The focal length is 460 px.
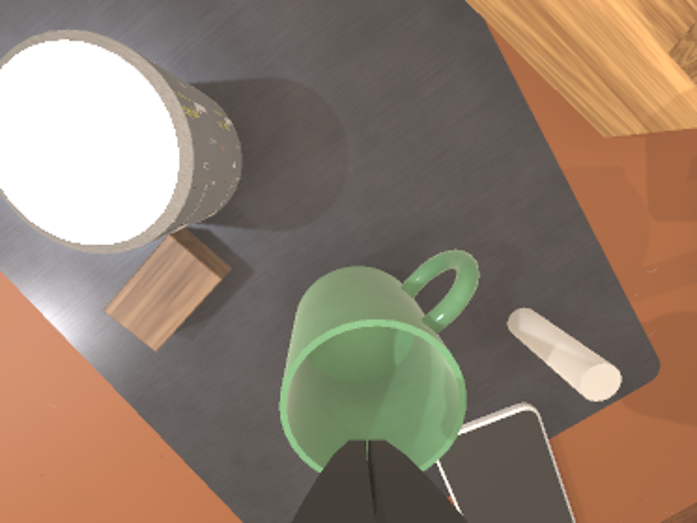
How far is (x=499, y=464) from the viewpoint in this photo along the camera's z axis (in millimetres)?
311

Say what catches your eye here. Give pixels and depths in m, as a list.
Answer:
- phone (514, 495): 0.317 m
- mug (376, 363): 0.296 m
- cylinder (565, 355): 0.230 m
- block (167, 288): 0.254 m
- can (103, 142): 0.163 m

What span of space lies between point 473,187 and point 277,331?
149mm

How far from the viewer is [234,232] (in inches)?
11.03

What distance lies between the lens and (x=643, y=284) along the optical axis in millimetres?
300

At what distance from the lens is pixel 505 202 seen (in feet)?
0.936

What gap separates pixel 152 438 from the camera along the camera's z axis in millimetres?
303

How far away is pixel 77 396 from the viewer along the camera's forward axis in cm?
29.5

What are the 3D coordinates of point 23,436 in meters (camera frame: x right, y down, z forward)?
(-0.225, 0.122, 0.298)

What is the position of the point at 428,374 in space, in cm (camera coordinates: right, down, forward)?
(4.3, 6.3, 24.7)

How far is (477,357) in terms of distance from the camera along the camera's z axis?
30.4 centimetres

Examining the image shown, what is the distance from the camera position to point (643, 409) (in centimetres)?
31.8
